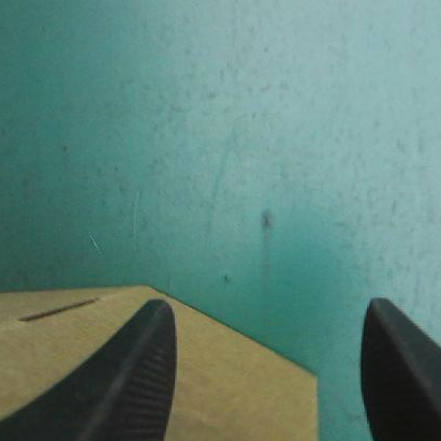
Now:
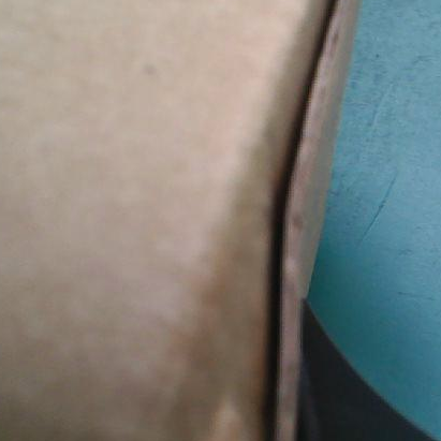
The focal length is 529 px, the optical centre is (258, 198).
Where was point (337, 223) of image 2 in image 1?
hidden
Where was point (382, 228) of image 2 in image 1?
hidden
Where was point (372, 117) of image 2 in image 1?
[131, 229]
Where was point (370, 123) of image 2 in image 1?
[131, 236]
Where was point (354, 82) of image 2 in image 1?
[104, 199]
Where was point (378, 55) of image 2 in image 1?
[117, 168]
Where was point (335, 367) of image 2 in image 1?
on the gripper
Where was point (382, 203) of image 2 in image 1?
hidden
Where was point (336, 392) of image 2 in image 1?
on the gripper
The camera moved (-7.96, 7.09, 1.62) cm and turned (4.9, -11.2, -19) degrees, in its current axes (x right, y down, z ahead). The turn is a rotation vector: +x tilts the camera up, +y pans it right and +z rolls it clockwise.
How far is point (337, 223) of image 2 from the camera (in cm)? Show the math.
Match in image 1: hidden, so can't triangulate
Estimated depth ≈ 27.6 cm
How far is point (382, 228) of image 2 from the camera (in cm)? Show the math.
Match in image 1: hidden, so can't triangulate
Estimated depth ≈ 27.1 cm
